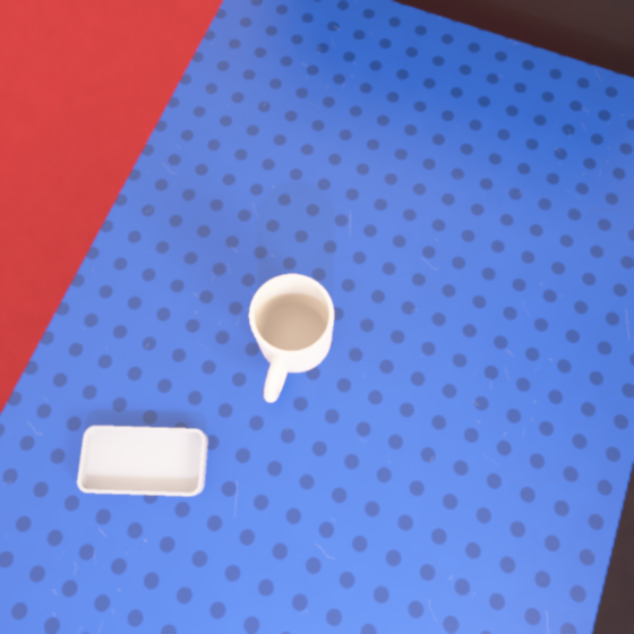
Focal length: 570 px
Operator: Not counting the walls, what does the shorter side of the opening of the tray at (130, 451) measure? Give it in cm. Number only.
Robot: 5.3
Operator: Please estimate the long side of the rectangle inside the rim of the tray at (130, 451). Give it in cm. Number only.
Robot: 10.5
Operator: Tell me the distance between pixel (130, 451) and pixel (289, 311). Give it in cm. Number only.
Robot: 19.6
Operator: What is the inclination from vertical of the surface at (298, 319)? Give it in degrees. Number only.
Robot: 90
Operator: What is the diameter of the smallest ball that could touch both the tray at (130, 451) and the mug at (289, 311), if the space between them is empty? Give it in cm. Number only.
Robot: 6.9
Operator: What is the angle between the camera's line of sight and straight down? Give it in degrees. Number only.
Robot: 15
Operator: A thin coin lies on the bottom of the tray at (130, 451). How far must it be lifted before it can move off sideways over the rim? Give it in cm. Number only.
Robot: 1.2
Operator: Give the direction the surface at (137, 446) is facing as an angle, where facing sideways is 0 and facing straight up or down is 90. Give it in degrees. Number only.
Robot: 90
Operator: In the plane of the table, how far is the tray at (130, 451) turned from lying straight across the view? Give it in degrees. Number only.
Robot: 2
